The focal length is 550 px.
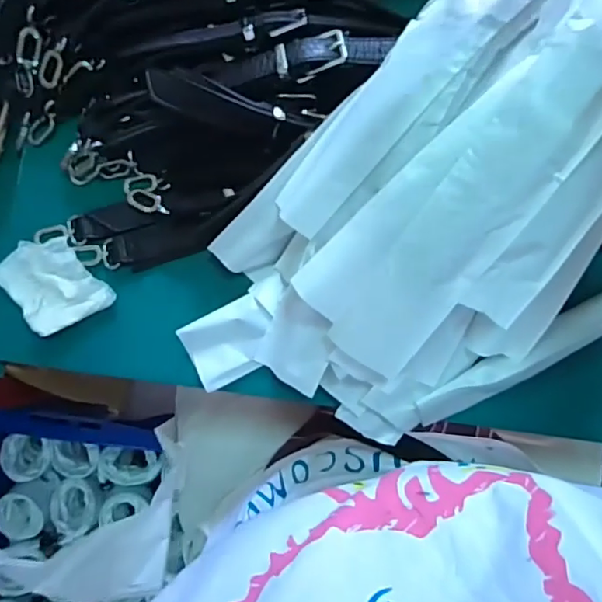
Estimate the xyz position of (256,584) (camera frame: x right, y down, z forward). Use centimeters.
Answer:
(-2.0, 13.0, 25.5)

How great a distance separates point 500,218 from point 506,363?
0.436 feet

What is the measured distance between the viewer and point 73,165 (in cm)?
45.2

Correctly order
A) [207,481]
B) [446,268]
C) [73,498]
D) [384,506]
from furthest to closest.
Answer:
[73,498] → [207,481] → [446,268] → [384,506]

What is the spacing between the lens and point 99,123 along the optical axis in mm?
425

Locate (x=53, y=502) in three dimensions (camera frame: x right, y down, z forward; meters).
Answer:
(-0.436, 0.355, 0.973)

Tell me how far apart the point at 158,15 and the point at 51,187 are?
0.551ft

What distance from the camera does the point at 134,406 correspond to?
3.705ft

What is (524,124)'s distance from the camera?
0.318 metres

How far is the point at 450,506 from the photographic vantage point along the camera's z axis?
26.0 centimetres

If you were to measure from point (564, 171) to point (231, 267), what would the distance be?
244 millimetres

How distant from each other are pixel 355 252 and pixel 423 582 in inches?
8.04

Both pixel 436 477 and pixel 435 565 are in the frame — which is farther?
pixel 436 477

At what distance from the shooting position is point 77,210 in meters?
0.469

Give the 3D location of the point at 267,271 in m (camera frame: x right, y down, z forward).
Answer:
(-0.027, -0.024, 0.452)

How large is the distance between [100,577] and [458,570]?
229 millimetres

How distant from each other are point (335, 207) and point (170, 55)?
178 millimetres

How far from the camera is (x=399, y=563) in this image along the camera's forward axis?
0.248 metres

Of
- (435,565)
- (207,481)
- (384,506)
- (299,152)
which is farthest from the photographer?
(207,481)

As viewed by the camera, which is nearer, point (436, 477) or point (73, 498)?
point (436, 477)

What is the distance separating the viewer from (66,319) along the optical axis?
0.444 m

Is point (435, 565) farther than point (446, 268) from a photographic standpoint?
No

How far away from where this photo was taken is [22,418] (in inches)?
38.51
